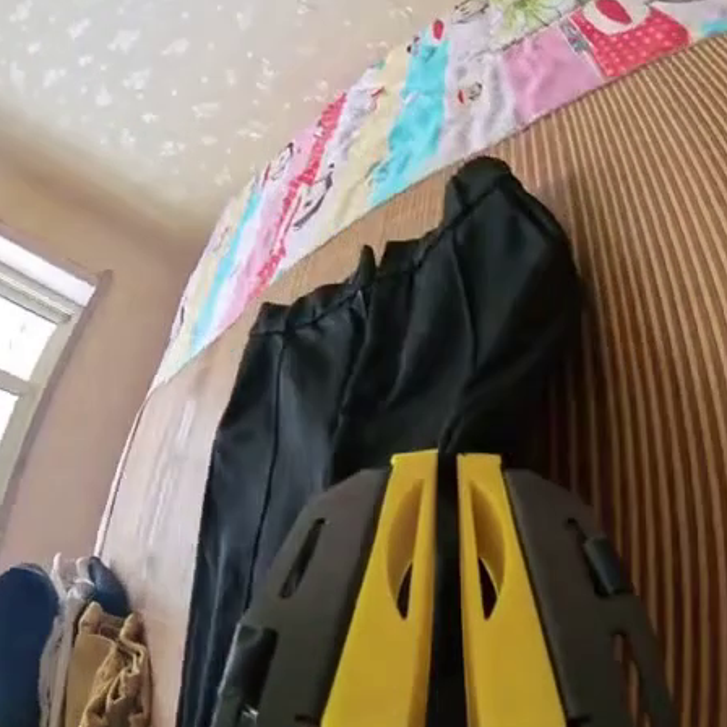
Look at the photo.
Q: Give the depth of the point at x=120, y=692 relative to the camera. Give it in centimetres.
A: That's 47 cm.
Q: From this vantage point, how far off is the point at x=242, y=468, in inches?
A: Around 19 in.
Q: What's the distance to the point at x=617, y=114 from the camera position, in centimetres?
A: 37 cm.
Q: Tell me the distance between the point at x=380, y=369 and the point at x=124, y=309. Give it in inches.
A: Close to 69 in.
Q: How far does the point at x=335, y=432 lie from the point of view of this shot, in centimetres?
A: Its depth is about 38 cm.
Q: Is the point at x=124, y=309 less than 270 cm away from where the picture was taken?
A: yes
